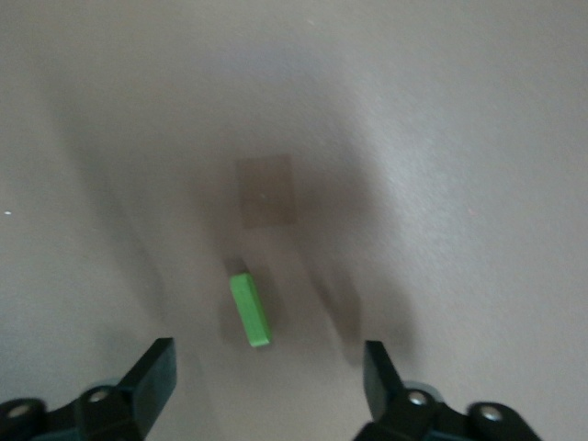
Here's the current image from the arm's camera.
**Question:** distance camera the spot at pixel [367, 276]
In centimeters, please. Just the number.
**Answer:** 15.5

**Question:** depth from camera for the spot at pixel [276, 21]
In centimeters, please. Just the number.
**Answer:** 14.2

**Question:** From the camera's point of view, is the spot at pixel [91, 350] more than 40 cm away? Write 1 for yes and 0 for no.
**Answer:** 0

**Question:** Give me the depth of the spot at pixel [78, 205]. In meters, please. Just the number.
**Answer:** 0.159

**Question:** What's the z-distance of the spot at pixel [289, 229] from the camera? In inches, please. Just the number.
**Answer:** 6.1

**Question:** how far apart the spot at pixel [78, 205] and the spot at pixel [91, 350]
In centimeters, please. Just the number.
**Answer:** 6.9

